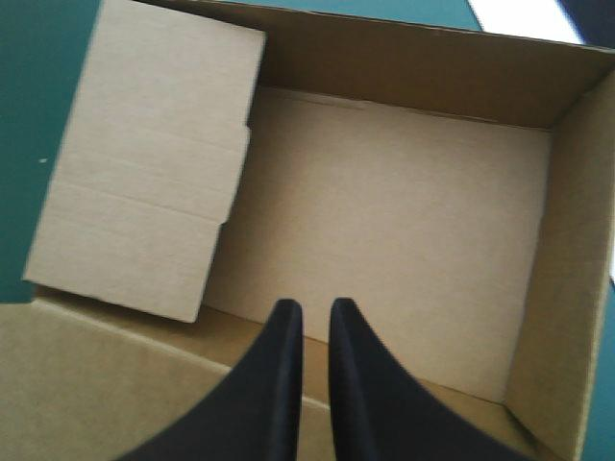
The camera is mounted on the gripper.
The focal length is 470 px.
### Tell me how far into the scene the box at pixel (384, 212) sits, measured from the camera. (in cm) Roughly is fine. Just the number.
34

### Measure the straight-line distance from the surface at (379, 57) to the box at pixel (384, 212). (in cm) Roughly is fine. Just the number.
11

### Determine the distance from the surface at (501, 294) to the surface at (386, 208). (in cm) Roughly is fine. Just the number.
9

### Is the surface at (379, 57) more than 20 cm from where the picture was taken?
Yes.

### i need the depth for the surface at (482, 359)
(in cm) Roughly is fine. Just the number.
31

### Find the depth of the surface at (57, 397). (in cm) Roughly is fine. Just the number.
27

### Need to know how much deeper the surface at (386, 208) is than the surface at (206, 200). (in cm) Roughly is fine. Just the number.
6

